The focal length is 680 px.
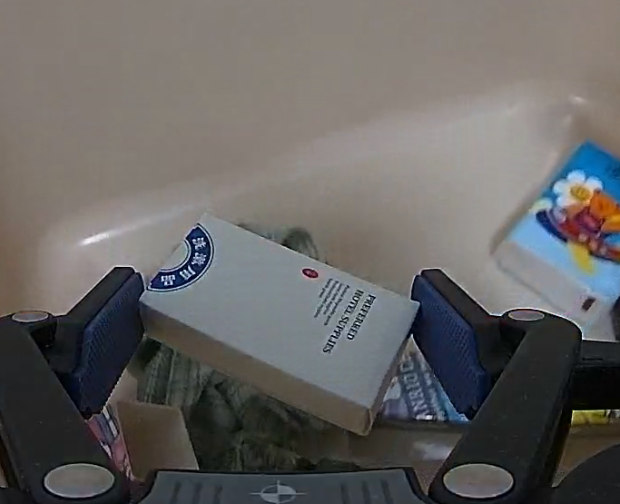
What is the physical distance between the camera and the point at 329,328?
143 mm

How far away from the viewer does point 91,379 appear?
10.8 centimetres

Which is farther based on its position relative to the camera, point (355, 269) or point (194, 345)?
point (355, 269)

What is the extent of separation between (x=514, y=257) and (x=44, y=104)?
0.18 meters

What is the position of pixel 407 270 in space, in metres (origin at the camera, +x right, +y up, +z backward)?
(0.037, -0.007, -0.259)

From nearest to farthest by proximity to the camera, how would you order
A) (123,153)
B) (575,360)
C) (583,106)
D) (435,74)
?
(575,360) < (123,153) < (435,74) < (583,106)

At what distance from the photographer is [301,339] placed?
141 mm

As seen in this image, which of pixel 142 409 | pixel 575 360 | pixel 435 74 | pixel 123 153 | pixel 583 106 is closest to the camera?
pixel 575 360

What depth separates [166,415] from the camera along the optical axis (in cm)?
19.2

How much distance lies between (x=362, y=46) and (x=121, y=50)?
0.09 m

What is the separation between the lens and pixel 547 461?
7.4 cm

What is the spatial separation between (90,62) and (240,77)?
5.5 centimetres

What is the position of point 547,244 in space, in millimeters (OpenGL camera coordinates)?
(87, 0, -240)

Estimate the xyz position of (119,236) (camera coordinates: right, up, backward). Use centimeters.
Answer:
(-7.6, 0.5, -26.6)

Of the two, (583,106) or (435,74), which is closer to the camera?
(435,74)

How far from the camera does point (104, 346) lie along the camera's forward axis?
0.386 feet

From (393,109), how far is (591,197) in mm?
90

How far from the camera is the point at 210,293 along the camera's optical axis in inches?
5.76

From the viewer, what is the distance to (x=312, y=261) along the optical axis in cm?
15.0

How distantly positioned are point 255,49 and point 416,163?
0.09 meters

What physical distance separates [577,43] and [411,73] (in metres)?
0.08

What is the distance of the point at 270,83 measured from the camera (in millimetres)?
244

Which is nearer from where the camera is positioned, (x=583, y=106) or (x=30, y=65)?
(x=30, y=65)
